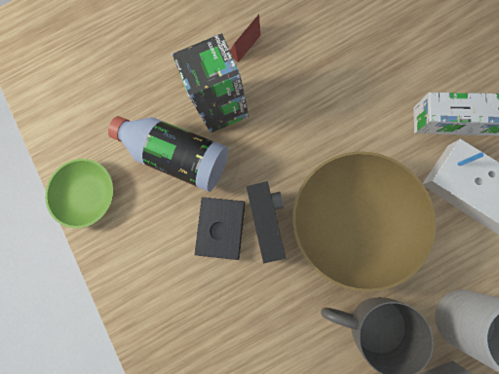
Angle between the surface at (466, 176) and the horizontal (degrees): 0
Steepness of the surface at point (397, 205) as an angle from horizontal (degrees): 40
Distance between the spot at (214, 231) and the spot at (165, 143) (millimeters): 123
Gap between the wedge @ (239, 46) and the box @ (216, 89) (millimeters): 33
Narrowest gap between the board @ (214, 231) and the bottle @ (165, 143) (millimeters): 9
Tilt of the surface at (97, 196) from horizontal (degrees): 1
